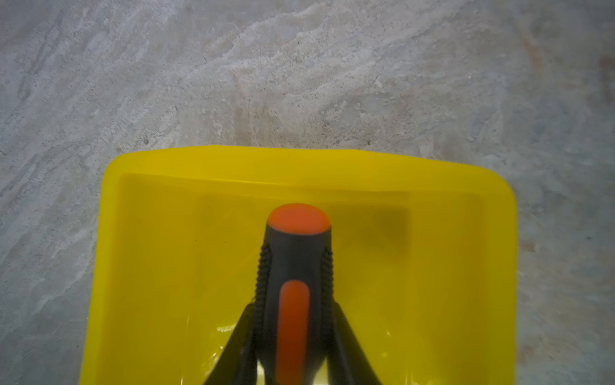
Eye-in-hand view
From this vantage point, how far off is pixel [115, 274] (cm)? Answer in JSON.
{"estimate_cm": 10.6}
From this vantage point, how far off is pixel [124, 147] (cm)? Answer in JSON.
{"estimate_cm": 19.7}
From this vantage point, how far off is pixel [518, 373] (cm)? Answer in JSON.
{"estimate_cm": 13.4}
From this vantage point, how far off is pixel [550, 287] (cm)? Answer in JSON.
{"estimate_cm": 13.5}
